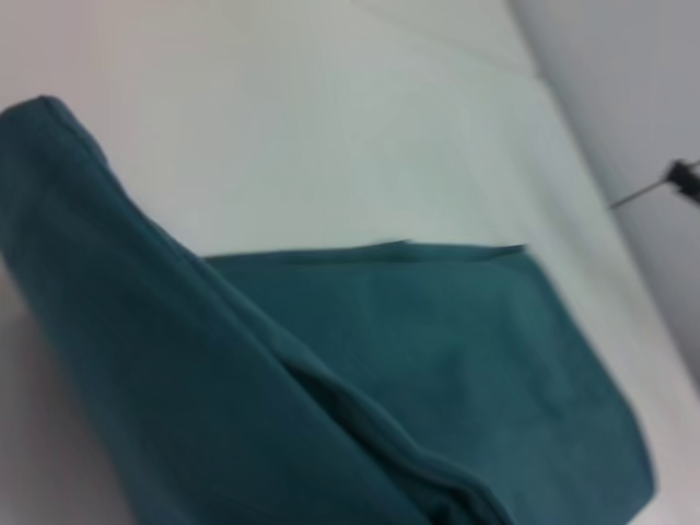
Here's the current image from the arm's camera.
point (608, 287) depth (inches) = 29
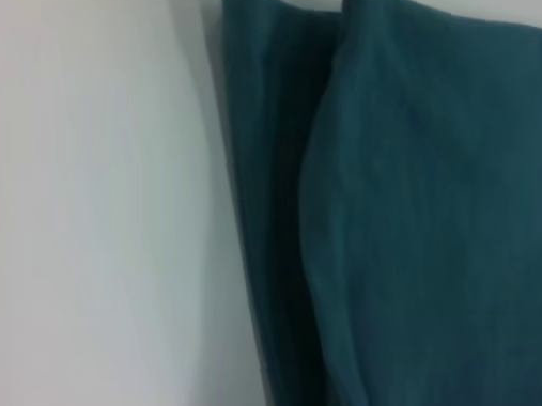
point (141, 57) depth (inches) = 9
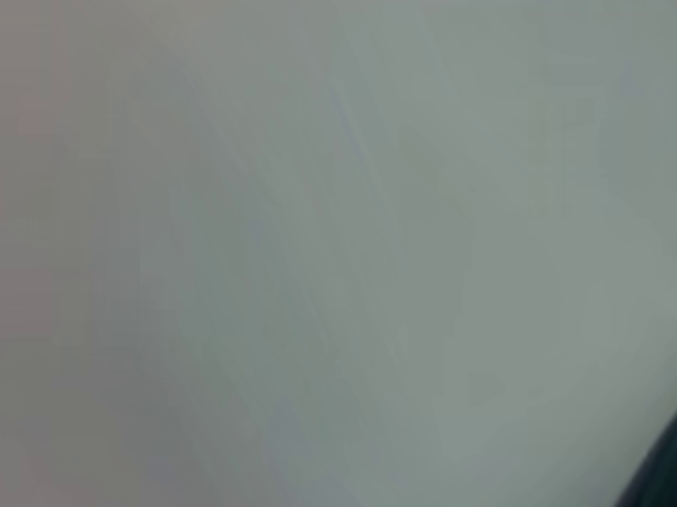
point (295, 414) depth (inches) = 9
